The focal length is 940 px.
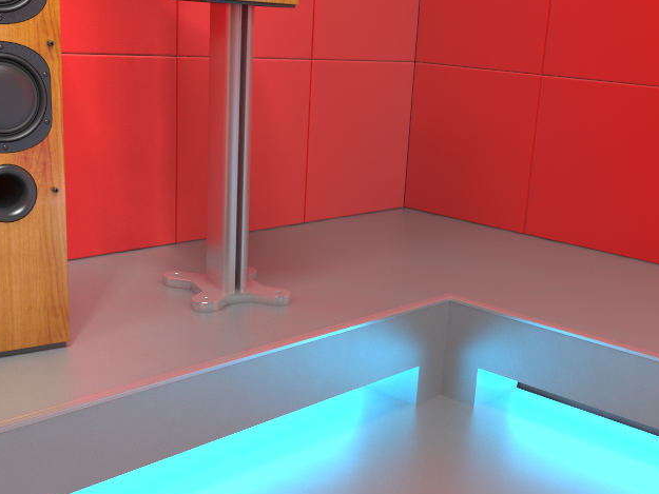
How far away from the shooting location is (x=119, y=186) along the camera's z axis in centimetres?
244

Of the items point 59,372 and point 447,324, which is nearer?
point 59,372

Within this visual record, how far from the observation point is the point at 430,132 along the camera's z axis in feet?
10.5

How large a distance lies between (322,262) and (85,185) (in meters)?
0.63

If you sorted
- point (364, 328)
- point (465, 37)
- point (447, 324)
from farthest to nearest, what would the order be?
point (465, 37) > point (447, 324) > point (364, 328)

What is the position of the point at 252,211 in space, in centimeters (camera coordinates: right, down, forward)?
(-23, -10, 279)

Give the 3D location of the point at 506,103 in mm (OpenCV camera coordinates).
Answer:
(562, -454, 2976)

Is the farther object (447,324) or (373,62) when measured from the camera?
(373,62)

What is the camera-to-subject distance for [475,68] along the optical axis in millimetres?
3042

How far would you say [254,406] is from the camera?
5.93 ft

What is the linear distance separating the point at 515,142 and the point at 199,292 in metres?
1.30

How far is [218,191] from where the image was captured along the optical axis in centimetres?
208

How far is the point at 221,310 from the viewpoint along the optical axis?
204 cm

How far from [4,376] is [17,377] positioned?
0.02 m

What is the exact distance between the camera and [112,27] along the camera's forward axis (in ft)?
7.66

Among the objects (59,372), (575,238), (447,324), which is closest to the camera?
(59,372)

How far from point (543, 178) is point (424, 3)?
0.73 meters

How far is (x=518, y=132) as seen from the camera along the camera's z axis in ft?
9.70

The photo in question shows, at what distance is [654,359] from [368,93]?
1.49 metres

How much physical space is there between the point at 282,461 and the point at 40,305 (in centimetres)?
57

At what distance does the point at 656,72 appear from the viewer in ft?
8.61

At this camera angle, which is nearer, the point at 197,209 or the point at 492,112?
the point at 197,209

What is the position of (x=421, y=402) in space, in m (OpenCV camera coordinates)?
(0.22, 0.38, 2.23)
